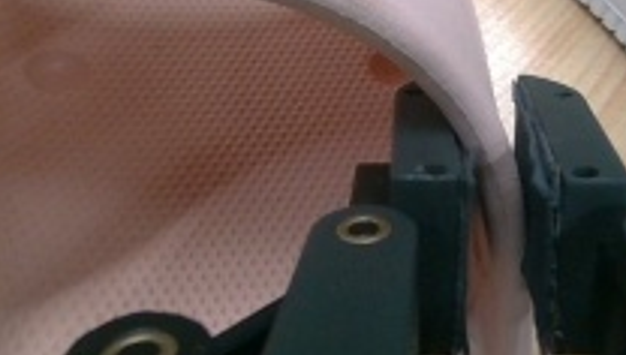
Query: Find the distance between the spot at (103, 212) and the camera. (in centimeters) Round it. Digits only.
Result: 13
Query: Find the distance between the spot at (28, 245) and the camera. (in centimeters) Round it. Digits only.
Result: 12
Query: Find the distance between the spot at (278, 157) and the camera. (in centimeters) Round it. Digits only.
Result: 14
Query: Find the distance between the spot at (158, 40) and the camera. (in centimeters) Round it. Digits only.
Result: 14
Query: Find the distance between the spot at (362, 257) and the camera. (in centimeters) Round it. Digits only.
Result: 7
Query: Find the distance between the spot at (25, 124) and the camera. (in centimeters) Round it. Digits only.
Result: 13
